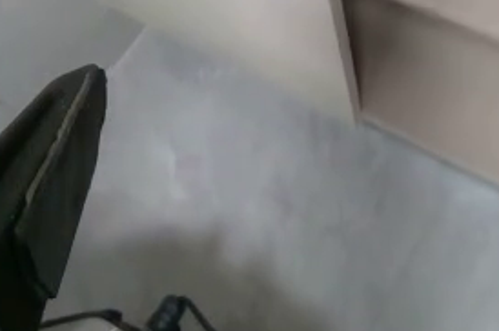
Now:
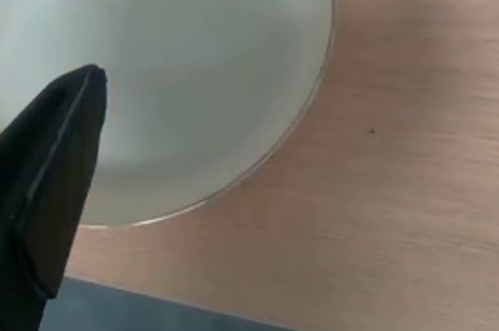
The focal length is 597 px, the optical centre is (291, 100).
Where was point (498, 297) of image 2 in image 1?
out of view
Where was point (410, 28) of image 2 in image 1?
out of view
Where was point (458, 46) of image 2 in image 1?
out of view
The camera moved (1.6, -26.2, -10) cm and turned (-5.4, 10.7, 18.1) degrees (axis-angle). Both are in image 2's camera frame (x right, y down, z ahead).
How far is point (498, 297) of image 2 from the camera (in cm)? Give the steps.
Same point in image 1: out of view, so can't triangulate
Estimated depth ≈ 18.4 cm
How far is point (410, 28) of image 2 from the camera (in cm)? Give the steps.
Same point in image 1: out of view, so can't triangulate
Estimated depth ≈ 20.7 cm
